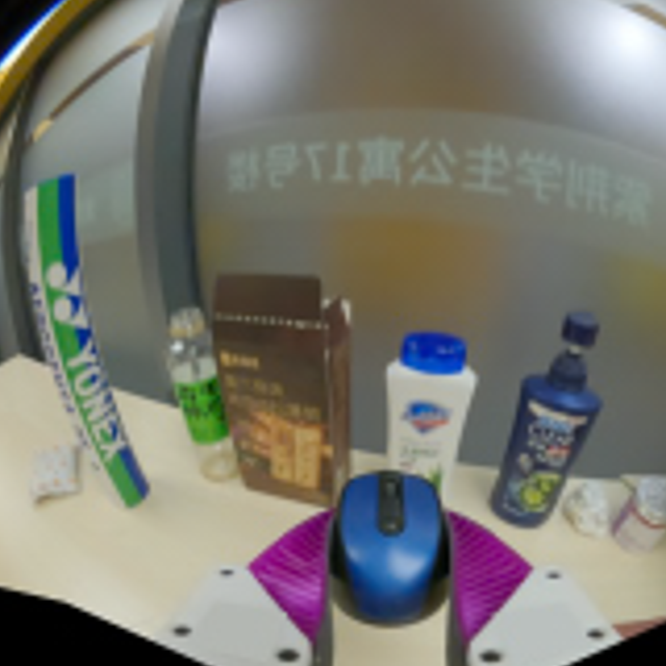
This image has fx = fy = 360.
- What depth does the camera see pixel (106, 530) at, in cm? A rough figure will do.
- Close to 33 cm.
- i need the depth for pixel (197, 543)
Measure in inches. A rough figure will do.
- Around 13 in.
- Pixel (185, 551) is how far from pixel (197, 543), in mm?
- Looks like 19 mm.
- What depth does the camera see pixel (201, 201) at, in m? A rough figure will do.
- Roughly 0.53 m.
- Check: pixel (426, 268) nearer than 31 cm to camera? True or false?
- False.
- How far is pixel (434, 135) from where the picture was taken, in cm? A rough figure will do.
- I'd say 39 cm.
